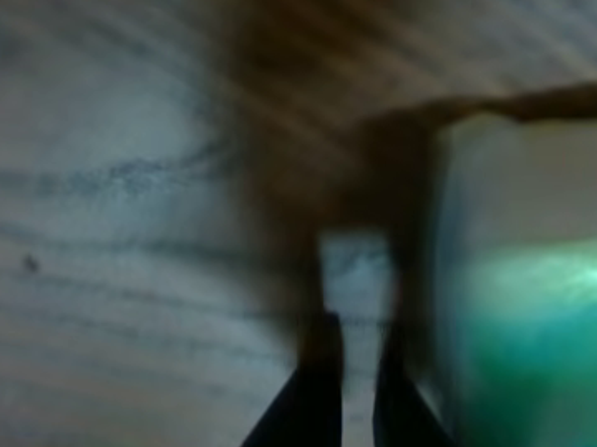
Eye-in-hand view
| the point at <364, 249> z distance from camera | 8.0 centimetres |
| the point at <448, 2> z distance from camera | 5.9 centimetres |
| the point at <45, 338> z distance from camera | 9.7 centimetres |
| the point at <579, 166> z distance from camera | 6.7 centimetres |
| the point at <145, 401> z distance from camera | 10.5 centimetres |
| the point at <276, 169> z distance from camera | 7.4 centimetres |
